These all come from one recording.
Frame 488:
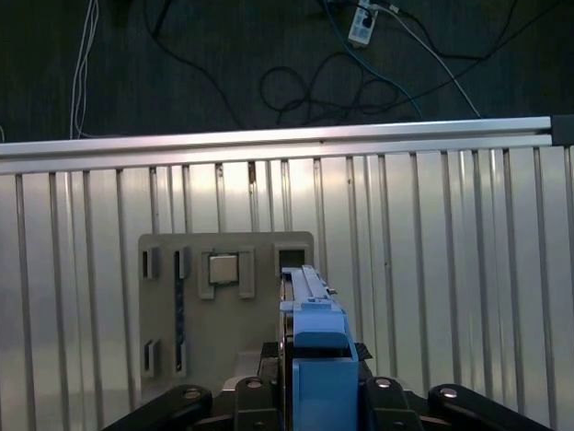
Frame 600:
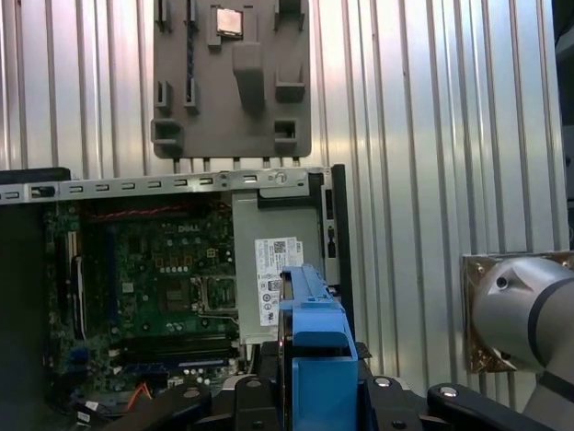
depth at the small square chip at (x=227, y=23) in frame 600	18.8 inches
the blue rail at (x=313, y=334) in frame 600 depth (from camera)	4.7 inches
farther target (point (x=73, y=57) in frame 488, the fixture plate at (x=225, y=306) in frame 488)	Point (x=73, y=57) in frame 488
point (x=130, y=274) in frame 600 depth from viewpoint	18.2 inches
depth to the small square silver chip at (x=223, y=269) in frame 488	16.6 inches
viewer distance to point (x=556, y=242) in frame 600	19.7 inches
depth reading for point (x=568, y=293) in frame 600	14.8 inches
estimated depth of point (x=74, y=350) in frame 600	17.8 inches
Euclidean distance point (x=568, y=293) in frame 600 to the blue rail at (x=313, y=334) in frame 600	15.3 inches
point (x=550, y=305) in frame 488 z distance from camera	17.8 inches
